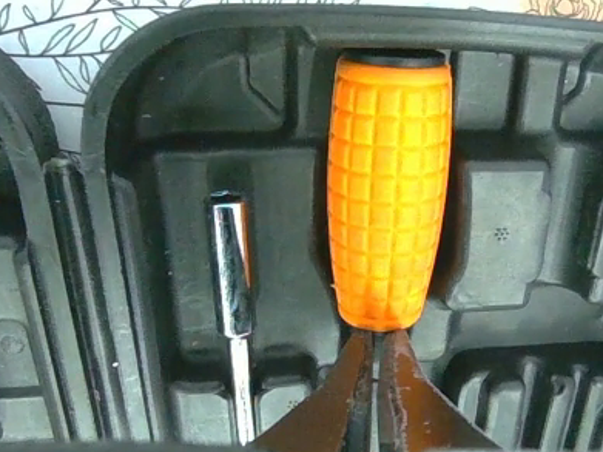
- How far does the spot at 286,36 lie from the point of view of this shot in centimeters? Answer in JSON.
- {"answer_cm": 13.1}
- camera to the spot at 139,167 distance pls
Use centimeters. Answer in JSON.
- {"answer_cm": 13.7}
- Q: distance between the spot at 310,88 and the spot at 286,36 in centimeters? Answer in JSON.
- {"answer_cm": 1.3}
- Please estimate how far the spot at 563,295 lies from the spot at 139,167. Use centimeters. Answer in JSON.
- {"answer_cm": 12.0}
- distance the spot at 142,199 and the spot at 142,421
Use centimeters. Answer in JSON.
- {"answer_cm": 5.5}
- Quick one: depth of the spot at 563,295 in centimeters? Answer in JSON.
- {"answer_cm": 16.9}
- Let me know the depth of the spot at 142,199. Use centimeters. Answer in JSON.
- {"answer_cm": 13.5}
